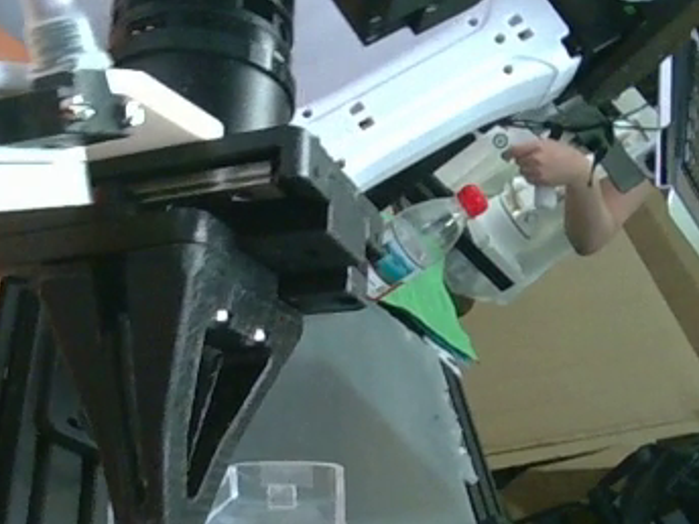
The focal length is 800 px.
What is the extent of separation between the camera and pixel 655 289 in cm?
347.8

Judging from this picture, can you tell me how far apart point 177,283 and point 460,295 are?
152.7cm

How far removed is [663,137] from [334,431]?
38.7 centimetres

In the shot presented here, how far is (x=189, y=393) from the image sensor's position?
199mm

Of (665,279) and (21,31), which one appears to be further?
(665,279)

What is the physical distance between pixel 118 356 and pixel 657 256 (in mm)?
3685

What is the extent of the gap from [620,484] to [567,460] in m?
0.357

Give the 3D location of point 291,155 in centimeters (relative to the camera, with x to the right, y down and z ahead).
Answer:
(-1.4, -2.5, 19.0)

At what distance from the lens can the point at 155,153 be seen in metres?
0.201

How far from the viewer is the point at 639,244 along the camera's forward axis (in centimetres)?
366.5

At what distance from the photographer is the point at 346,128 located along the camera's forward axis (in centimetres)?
44.0

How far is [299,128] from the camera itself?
192 mm

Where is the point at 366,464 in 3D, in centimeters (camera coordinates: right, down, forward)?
(1.5, 17.9, 69.1)

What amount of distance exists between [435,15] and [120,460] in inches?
7.06

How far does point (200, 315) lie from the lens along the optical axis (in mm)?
195

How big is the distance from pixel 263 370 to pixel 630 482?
9.870 feet

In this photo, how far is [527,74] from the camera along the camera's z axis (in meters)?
0.447

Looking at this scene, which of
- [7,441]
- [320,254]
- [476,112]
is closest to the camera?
[320,254]

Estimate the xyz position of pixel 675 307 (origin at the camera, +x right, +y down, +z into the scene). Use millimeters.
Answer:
(1431, 209, 3594)

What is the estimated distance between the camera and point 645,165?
86.5 centimetres

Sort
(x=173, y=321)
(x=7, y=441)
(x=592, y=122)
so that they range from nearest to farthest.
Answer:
(x=173, y=321)
(x=7, y=441)
(x=592, y=122)

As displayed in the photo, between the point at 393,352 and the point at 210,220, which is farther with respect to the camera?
the point at 393,352
